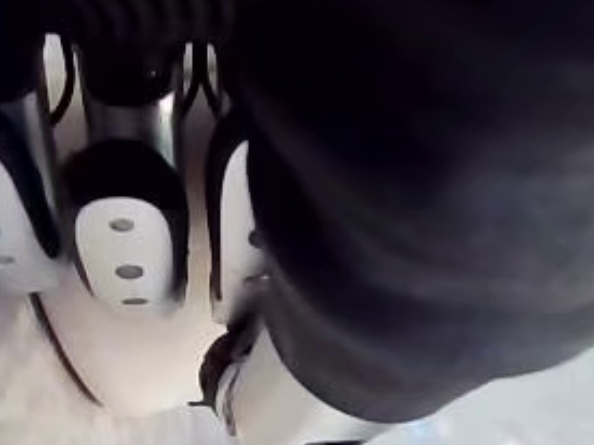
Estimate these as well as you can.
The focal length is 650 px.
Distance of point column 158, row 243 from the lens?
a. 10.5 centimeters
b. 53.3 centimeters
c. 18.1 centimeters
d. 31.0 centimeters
a.
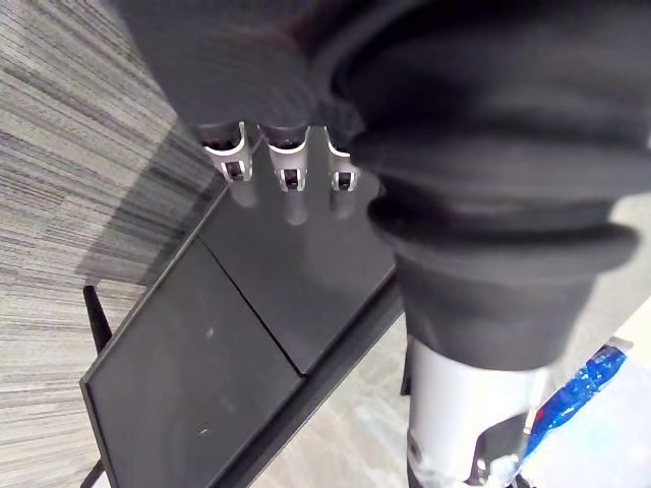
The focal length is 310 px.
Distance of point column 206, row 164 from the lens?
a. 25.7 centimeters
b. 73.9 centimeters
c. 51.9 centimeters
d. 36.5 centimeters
b.
